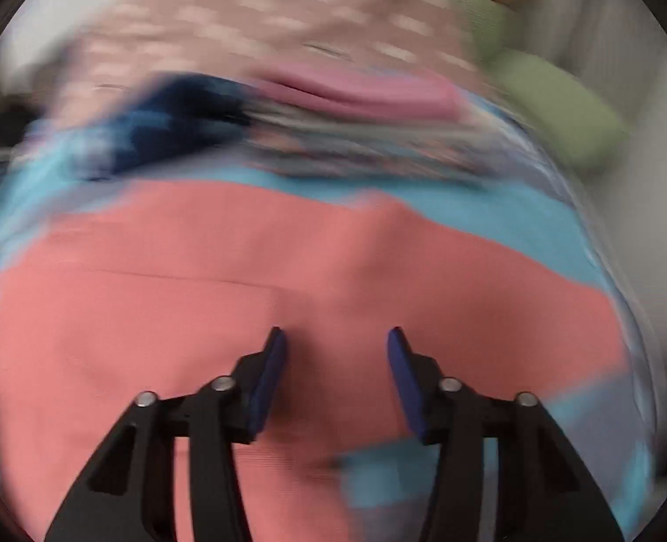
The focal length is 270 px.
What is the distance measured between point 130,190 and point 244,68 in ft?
1.483

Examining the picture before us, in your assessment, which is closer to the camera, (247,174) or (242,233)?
(242,233)

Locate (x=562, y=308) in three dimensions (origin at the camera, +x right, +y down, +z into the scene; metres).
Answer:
(0.192, 0.033, 0.165)

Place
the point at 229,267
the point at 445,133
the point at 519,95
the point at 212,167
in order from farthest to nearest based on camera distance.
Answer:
1. the point at 519,95
2. the point at 212,167
3. the point at 445,133
4. the point at 229,267

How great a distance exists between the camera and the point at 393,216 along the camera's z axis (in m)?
0.167

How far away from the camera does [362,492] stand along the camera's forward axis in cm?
9.8

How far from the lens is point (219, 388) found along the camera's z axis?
0.241 ft

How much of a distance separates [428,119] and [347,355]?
0.662 feet

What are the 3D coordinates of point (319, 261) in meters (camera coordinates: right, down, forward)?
(-0.008, -0.006, 0.158)

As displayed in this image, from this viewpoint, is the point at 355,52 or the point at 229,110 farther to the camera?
the point at 355,52

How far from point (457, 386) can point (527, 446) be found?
0.033 meters

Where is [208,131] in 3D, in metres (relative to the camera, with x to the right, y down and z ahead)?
(-0.137, -0.151, 0.244)

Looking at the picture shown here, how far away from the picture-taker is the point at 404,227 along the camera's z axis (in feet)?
0.555

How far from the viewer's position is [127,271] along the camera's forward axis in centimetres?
15.0

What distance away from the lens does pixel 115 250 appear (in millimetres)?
158

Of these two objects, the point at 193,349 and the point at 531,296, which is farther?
the point at 531,296

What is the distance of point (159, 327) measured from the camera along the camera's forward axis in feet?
0.439

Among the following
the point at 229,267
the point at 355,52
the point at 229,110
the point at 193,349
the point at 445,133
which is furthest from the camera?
the point at 355,52

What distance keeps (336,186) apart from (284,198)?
0.146ft

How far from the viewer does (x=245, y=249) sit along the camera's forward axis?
0.529ft

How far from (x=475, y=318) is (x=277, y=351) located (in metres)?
0.119

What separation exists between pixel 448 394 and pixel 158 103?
0.321 m

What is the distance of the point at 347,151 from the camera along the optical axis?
7.52 inches
